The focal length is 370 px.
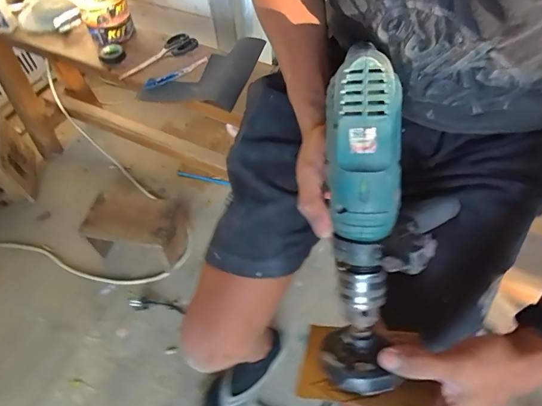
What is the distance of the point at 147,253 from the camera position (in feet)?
3.605

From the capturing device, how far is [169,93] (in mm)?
767

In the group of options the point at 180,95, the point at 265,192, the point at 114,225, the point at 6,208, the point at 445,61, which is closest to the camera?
the point at 445,61

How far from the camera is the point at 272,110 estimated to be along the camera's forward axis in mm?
488

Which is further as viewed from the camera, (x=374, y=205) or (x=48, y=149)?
(x=48, y=149)

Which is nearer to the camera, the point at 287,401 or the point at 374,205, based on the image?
the point at 374,205

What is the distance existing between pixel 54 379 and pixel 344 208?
36.18 inches

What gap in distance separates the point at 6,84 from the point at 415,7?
121.6 centimetres

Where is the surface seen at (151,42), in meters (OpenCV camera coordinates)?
(-0.394, -0.529, 1.181)

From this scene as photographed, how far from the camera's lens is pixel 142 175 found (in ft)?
4.161

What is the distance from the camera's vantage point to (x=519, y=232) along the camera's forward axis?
1.471 feet

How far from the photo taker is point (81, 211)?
123.8 cm

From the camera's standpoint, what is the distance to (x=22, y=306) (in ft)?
3.308

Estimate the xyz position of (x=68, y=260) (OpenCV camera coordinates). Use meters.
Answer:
(-0.600, 0.169, 1.098)

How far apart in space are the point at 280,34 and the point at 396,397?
1.255 ft

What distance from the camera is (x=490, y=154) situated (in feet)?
1.451

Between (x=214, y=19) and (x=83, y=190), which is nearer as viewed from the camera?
(x=214, y=19)

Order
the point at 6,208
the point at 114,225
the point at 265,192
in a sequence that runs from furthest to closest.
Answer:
the point at 6,208 → the point at 114,225 → the point at 265,192

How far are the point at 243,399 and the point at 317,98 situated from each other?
2.332ft

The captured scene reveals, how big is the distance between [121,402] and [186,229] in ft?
1.546

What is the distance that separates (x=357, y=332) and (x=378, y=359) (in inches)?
1.27

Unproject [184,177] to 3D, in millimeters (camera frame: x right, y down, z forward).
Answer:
(-295, -87, 1247)

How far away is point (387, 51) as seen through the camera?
0.339 m
